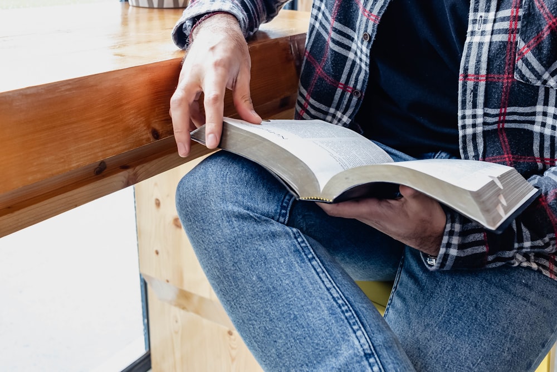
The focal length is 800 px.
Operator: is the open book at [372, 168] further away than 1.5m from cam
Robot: no
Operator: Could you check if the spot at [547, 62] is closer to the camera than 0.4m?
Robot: no
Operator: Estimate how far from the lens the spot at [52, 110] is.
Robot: 0.752m
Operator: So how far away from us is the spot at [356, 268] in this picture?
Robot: 0.934m
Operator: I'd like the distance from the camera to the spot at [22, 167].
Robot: 0.742m
